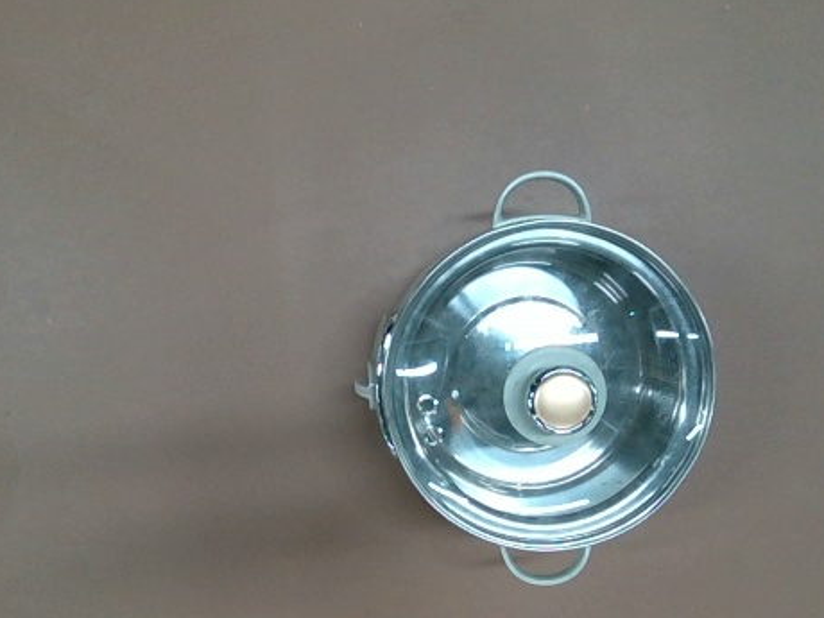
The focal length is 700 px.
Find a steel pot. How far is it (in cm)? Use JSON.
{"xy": [540, 386], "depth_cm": 45.2}
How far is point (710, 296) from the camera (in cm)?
61.9
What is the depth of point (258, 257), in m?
0.61
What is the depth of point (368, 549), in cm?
65.0
